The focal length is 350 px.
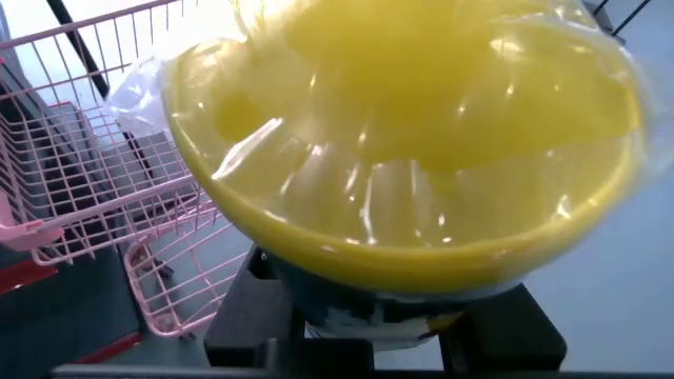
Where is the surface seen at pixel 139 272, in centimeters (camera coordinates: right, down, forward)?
(-53.0, 22.3, 93.7)

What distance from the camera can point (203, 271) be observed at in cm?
102.0

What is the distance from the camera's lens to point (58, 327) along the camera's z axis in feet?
2.651

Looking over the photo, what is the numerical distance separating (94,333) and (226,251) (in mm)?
380

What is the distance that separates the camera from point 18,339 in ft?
2.575

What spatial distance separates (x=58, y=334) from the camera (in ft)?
2.631

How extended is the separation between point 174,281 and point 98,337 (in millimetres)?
216

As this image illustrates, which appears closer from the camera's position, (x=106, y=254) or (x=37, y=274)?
(x=37, y=274)

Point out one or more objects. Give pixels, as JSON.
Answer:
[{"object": "yellow-lidded can", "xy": [410, 137]}, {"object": "cart", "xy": [105, 211]}]

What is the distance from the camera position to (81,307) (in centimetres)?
83.4

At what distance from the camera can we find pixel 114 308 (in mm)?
847

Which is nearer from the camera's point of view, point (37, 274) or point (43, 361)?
point (37, 274)

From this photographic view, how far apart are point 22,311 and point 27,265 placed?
16.71 inches

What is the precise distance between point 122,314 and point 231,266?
301 mm

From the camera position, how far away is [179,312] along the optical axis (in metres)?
0.931

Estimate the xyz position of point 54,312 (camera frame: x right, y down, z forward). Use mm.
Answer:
(-664, 289, 819)

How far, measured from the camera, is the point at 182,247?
105.2cm
